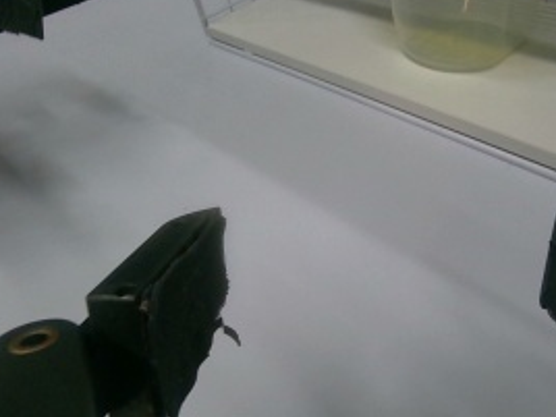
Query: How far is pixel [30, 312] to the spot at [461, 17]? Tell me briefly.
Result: Roughly 26.2 cm in a straight line.
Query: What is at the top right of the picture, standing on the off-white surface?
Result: It is a translucent, pale yellowish container, like a cup, with its top out of view.
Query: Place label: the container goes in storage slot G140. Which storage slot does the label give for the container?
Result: The label gives storage slot G140.
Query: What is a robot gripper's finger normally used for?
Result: It is normally used for grasping and holding objects.
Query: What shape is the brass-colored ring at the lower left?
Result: The brass-colored ring is round, with a hole in the middle.
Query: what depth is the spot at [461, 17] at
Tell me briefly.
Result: Depth: 23.7 cm.
